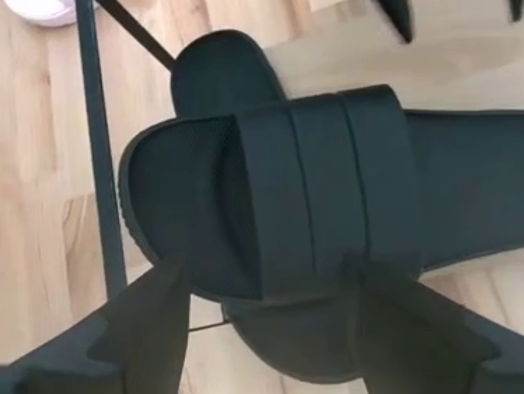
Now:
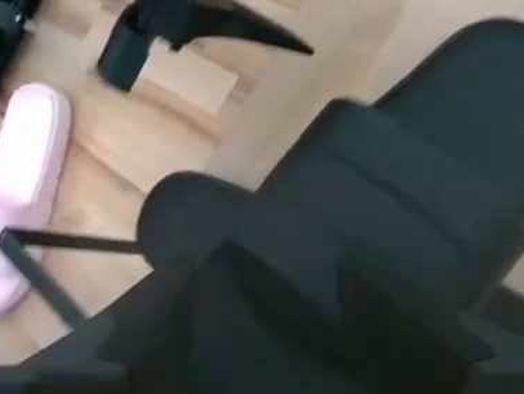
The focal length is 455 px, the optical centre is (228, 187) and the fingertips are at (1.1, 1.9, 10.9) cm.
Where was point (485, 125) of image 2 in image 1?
[475, 191]
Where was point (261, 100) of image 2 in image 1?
[356, 31]
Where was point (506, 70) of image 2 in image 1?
out of view
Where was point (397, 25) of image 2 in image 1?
[506, 66]
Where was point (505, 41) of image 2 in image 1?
out of view
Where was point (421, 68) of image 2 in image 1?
[478, 113]
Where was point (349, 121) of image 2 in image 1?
[380, 109]
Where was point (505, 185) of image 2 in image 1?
[444, 238]
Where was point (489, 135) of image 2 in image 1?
[470, 199]
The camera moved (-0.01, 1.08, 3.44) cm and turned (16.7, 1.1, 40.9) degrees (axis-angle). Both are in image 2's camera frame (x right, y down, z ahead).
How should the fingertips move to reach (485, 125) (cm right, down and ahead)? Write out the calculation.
Match in image 1: (475, 191)
Lens distortion: small
Corrected for the turn = (475, 191) rotated by (-16.7, -1.1, -40.9) degrees = (450, 155)
Shift in x = 450 − 485 = -35 px
Pixels from centre = 450 − 228 = 222 px
Depth = (focal length × move right − pixels from centre × move ahead) / shift = (455 × (-0.01) − 222 × 3.44) / (-35) = (-4.55 − 763.68) / (-35) = -768.23 / (-35) = 21.9 cm
Right of the camera ≈ 12.5 cm
Down from the camera ≈ -3.0 cm
Offset = (right, down, depth) − fingertips = (12.5, -3.0, 21.9) − (1.1, 1.9, 10.9) = (11.4, -4.9, 11.0) cm
Would closing now pinch that exact spot? no
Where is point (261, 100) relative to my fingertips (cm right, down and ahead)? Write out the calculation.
Match in image 1: (356, 31)
Lens distortion: small
Corrected for the turn = (356, 31) rotated by (-16.7, -1.1, -40.9) degrees = (259, 121)
Shift in y = 121 − 100 = 21 px
Pixels from centre = 121 − 187 = -66 px
Depth = (focal length × move down − pixels from centre × move ahead) / shift = (455 × 1.08 − (-66) × 3.44) / 21 = (491.4 − (-227.04)) / 21 = 718.44 / 21 = 34.2 cm
Right of the camera = (x − centre x) × depth / focal length = (261 − 228) × 34.2 / 455 = 2.5 cm
Down from the camera = (y − centre y) × depth / focal length = (100 − 187) × 34.2 / 455 = -6.5 cm
Offset = (right, down, depth) − fingertips = (2.5, -6.5, 34.2) − (1.1, 1.9, 10.9) = (1.4, -8.4, 23.3) cm
Would closing now pinch that exact spot? no
